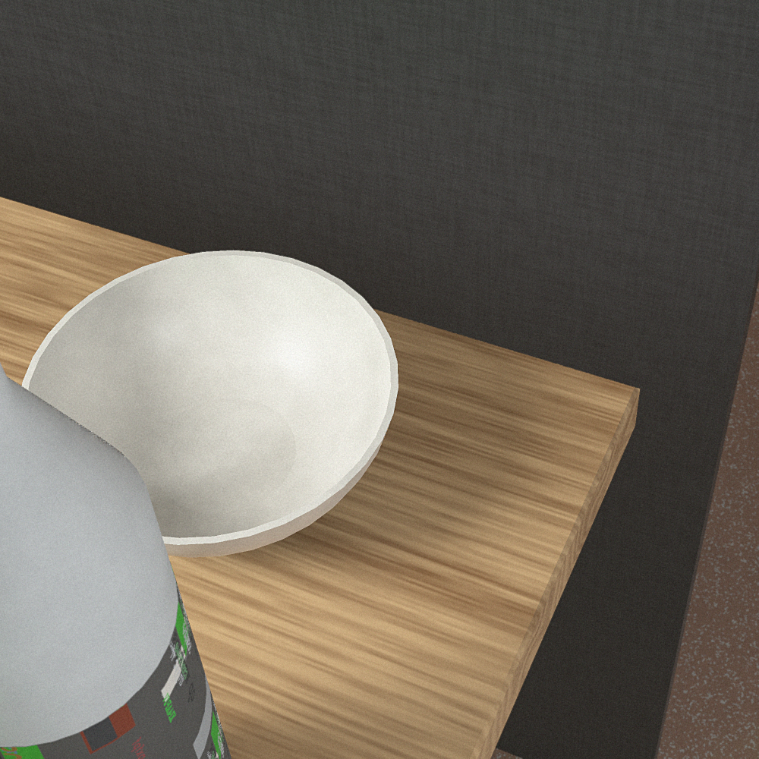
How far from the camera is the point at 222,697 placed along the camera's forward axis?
52.7cm

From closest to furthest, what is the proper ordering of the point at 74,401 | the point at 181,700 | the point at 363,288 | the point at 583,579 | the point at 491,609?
1. the point at 181,700
2. the point at 491,609
3. the point at 74,401
4. the point at 363,288
5. the point at 583,579

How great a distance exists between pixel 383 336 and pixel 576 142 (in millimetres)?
317

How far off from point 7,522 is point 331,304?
30.2 centimetres

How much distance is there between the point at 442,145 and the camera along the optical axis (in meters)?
0.890

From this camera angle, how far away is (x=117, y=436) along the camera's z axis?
59.9cm

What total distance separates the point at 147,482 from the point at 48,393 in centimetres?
5.5

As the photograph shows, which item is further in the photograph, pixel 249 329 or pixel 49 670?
pixel 249 329

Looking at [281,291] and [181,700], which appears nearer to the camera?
[181,700]

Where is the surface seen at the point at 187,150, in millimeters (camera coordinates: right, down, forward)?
(-137, -163, 1002)

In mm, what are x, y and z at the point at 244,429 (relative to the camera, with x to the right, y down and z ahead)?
(-58, 22, 604)

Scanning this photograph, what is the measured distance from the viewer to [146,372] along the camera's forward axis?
2.019 feet

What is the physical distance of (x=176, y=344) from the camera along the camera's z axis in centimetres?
62.0

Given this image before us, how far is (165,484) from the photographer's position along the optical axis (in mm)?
588

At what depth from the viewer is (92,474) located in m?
0.334

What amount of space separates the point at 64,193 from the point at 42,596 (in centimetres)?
82.3

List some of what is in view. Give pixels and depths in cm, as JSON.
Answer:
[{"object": "bowl", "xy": [227, 391], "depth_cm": 61.8}]

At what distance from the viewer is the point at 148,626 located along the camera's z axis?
355mm
